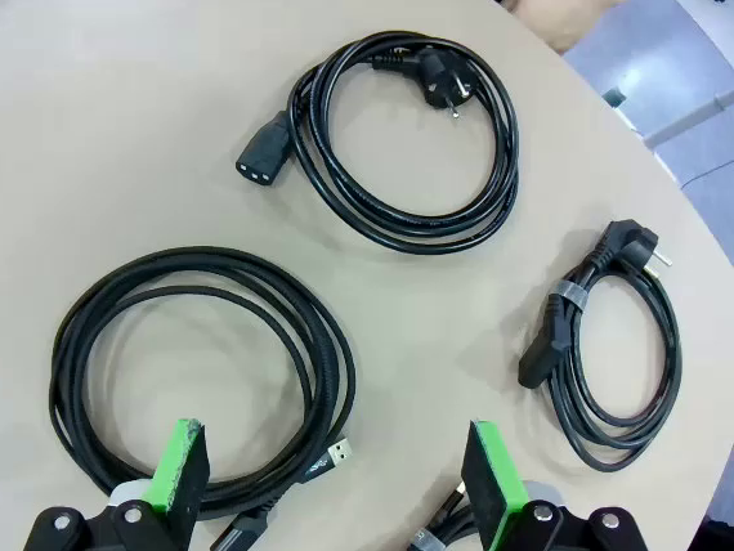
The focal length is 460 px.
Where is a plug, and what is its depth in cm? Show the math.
Position in the image: (265, 153)
Edge pixels: (253, 136), (287, 159)
Apparent span = √((287 − 253)² + (159 − 136)²) = 41 px
Real span ≈ 2.3 cm
Depth = focal length × real span ÷ apparent span = 460 × 2.3 ÷ 41 = 25.8 cm
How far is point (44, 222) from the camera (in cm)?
23.3
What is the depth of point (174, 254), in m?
0.234
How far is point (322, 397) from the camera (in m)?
0.235
